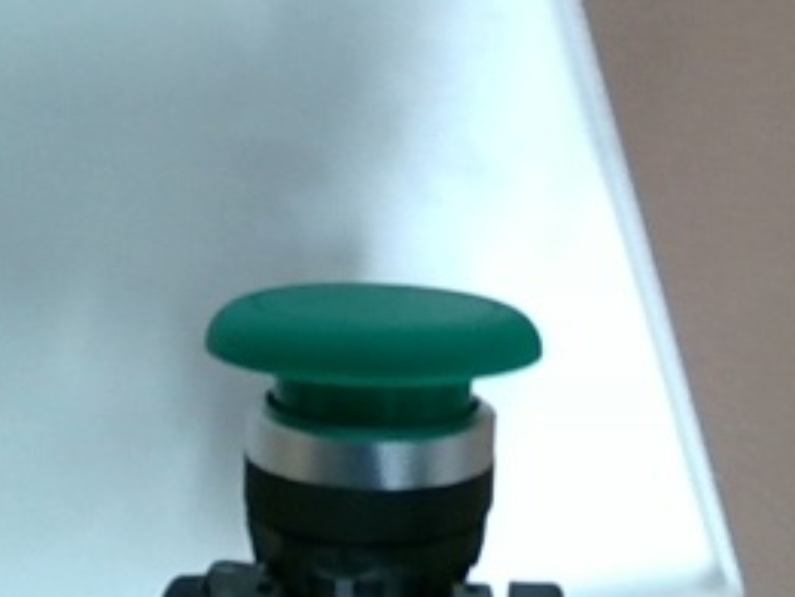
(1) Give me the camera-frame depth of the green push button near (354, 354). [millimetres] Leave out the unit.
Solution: 128
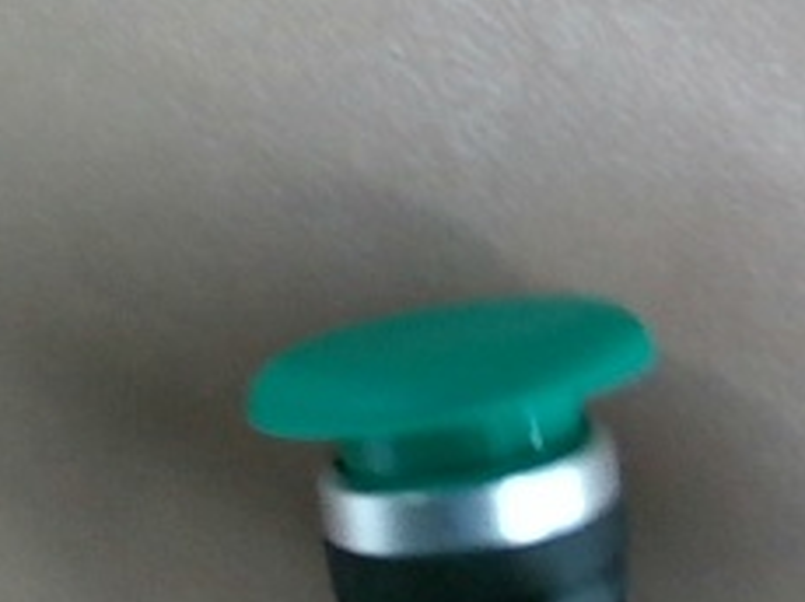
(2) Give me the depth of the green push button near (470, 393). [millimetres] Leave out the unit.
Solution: 121
